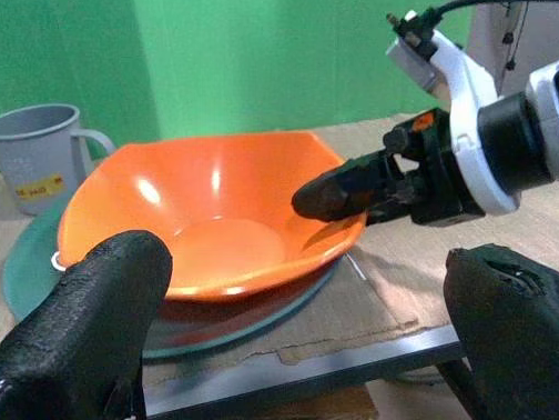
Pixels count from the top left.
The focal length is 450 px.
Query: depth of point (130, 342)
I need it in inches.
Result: ~3.1 in.
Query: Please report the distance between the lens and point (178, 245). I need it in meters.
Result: ~0.340 m.
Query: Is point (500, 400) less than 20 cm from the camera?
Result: Yes.
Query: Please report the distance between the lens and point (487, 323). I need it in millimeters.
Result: ~83 mm.
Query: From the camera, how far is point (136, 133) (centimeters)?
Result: ~50.6 cm.
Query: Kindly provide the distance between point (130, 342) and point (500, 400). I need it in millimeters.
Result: ~65 mm.
